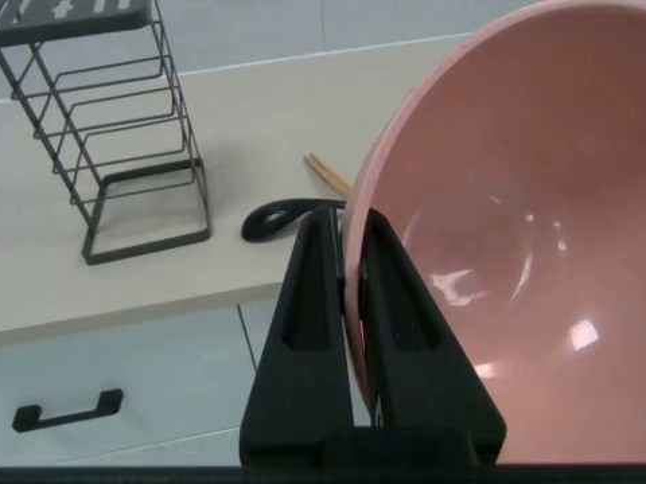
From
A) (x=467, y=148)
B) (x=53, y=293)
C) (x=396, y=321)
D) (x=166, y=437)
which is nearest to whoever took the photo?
(x=396, y=321)

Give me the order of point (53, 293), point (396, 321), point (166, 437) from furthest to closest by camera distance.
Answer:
point (166, 437)
point (53, 293)
point (396, 321)

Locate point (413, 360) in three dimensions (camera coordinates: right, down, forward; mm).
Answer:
(15, 20, 73)

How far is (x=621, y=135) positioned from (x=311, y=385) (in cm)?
13.4

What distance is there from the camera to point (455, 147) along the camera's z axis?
146 mm

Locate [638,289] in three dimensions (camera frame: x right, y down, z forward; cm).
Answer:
(11.0, 1.7, 15.4)

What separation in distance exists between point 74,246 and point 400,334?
1.400ft

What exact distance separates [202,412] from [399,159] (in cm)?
43.4

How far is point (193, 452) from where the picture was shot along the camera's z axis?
52.9 centimetres

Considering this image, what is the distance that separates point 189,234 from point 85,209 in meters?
0.15

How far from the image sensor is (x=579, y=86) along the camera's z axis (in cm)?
13.1

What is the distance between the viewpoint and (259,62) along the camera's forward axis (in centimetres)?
83.1

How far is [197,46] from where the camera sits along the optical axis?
79.8 cm

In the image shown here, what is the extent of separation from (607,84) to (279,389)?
128 millimetres

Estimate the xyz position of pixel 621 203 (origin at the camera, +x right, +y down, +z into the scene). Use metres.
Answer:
(0.104, -0.013, 0.155)

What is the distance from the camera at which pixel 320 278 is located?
0.303 ft

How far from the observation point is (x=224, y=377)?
44.5 cm

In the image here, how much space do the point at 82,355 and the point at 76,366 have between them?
0.061 ft

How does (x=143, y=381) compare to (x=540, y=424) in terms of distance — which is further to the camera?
(x=143, y=381)

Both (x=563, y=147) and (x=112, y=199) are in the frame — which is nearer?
(x=563, y=147)

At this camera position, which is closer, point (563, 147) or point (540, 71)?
point (540, 71)

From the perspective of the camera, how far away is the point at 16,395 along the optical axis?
16.63 inches

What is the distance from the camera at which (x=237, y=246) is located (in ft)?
1.31
